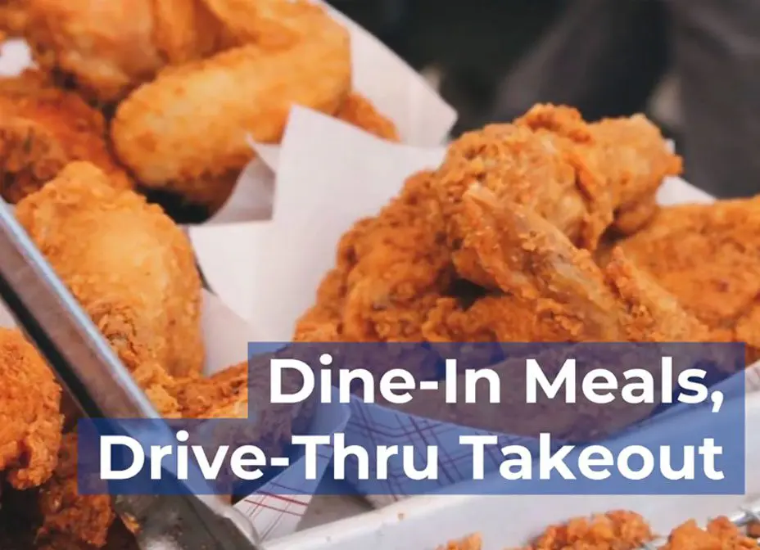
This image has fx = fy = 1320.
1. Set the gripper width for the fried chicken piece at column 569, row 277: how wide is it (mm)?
Around 32 mm across.
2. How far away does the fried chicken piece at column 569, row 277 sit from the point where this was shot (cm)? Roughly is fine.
The camera is 42 cm from the fried chicken piece at column 569, row 277.
